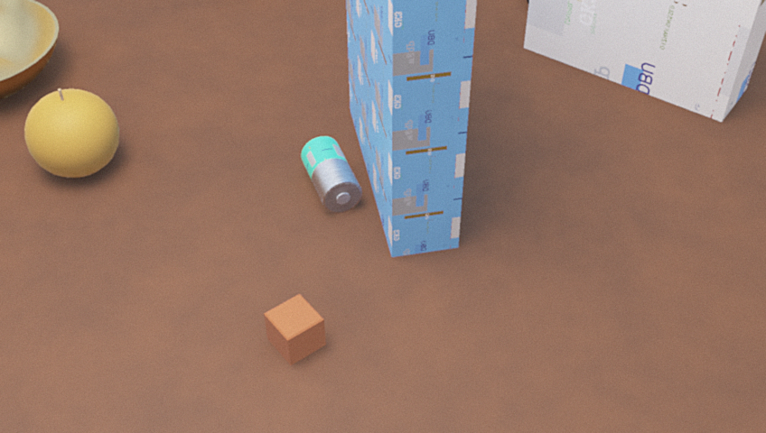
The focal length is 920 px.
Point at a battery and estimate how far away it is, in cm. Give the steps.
Location: (331, 175)
Endpoints: (313, 139), (349, 210)
Apparent span = sqrt((349 - 313)^2 + (210 - 139)^2) = 80 px
True span: about 6.8 cm
Distance from the camera = focal length * true span / apparent span = 920 * 6.8 / 80 = 78.2 cm
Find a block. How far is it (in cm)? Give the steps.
Location: (294, 329)
Endpoints: (281, 304), (310, 353)
Apparent span = sqrt((310 - 281)^2 + (353 - 304)^2) = 57 px
True span: about 3.9 cm
Distance from the camera = focal length * true span / apparent span = 920 * 3.9 / 57 = 62.9 cm
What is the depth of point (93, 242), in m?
0.721
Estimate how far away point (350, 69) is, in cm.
79.4
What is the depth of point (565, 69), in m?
0.887
